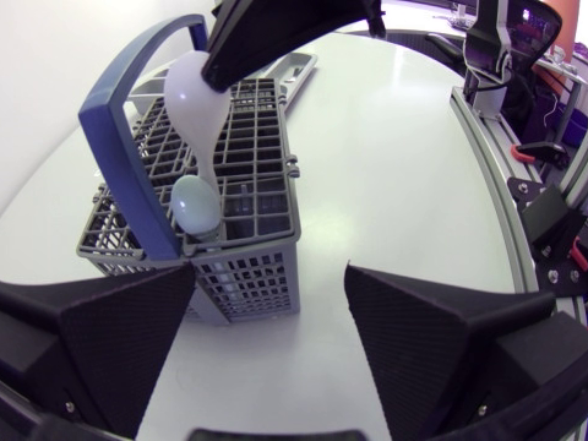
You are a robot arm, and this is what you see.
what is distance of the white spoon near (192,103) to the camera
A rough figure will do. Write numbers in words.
Nine centimetres
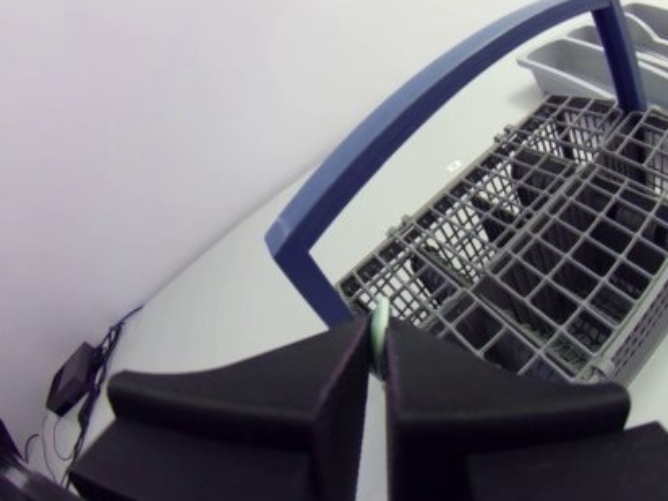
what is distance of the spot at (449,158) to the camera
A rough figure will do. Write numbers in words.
Forty-five centimetres
